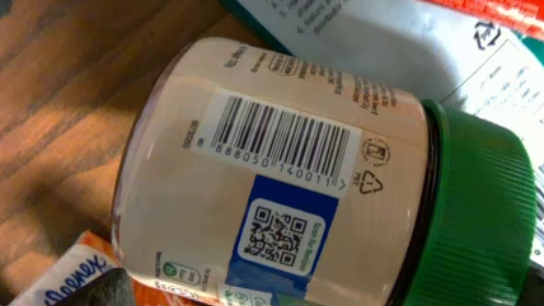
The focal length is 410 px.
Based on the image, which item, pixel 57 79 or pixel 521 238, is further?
pixel 57 79

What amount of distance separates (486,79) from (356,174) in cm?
6.4

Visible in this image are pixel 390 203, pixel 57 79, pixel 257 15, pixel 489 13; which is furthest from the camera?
pixel 57 79

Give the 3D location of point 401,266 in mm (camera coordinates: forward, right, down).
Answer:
(80, 26, 22)

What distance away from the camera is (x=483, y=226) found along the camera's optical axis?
8.1 cm

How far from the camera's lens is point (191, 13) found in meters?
0.132

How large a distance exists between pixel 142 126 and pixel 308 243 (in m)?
0.041

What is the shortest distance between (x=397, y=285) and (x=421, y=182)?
21 mm

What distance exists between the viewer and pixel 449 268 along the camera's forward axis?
80 mm

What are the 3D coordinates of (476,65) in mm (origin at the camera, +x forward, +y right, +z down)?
(115, 60, -26)

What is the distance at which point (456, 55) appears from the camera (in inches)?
4.52

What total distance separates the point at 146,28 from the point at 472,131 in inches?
4.07

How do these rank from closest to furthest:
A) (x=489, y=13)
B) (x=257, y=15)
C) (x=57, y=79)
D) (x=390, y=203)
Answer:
(x=390, y=203) → (x=489, y=13) → (x=257, y=15) → (x=57, y=79)

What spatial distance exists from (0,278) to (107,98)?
95 mm

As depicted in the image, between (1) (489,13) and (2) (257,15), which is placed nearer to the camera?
(1) (489,13)

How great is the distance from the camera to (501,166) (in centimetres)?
8.6

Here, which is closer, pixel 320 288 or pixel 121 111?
pixel 320 288

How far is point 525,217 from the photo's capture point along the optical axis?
83 millimetres

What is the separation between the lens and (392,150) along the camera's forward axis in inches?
3.25

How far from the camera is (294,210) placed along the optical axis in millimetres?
80

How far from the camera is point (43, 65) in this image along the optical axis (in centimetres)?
14.5

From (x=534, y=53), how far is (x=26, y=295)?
0.542ft

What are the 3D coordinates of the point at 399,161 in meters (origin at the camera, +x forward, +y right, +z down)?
(0.082, 0.026, 0.002)
